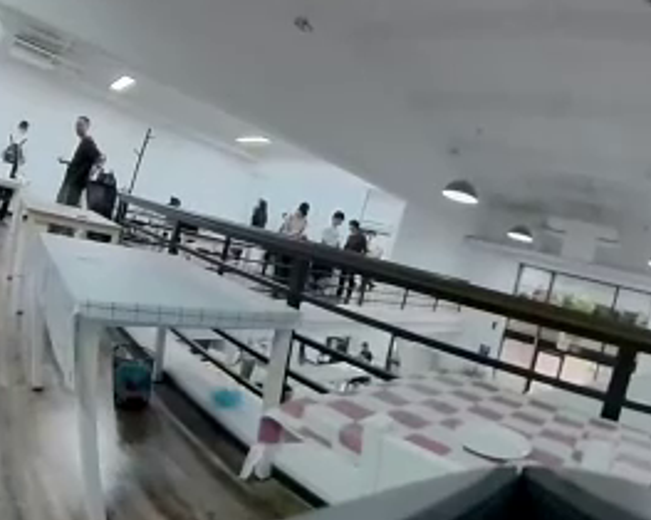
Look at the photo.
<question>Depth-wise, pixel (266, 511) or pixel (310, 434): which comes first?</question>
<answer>pixel (310, 434)</answer>
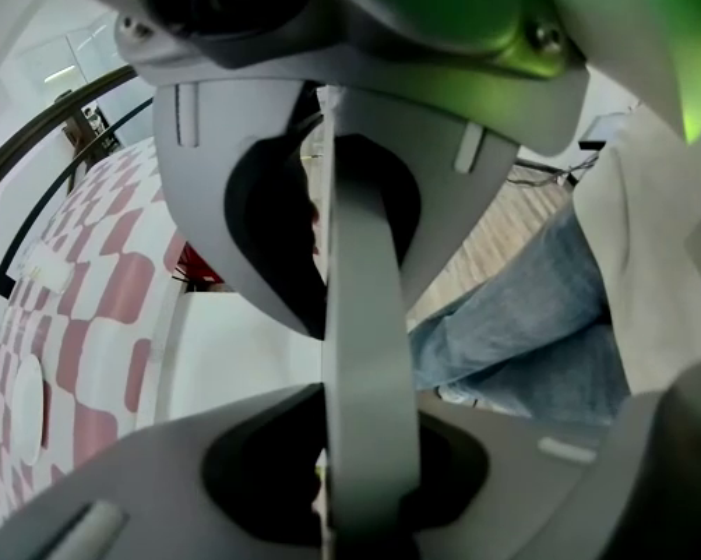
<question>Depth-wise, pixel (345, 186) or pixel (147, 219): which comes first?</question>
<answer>pixel (345, 186)</answer>
